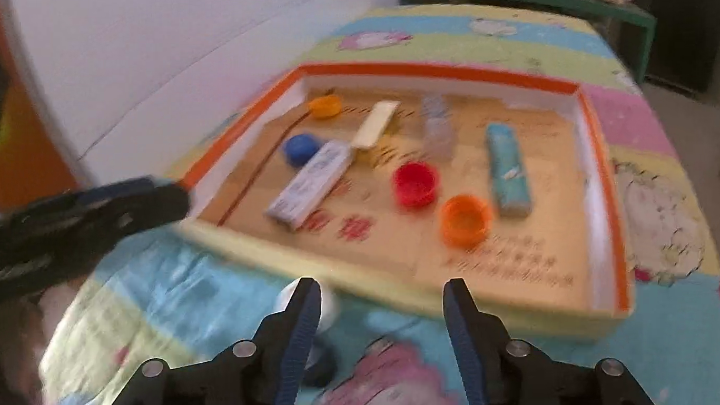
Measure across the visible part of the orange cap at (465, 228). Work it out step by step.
Real size ≈ 3.4 cm
Edge pixels: (465, 194), (465, 250)
Size in pixels = 250 - 194 = 56 px
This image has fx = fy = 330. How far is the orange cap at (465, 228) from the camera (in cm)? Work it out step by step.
Distance from the camera = focal length * real size / size in pixels = 330 * 3.4 / 56 = 20.0 cm
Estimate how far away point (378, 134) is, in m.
0.236
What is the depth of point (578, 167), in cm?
21.6
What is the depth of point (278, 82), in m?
0.313
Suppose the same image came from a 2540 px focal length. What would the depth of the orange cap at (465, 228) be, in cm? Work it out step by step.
Distance from the camera = focal length * real size / size in pixels = 2540 * 3.4 / 56 = 154.2 cm
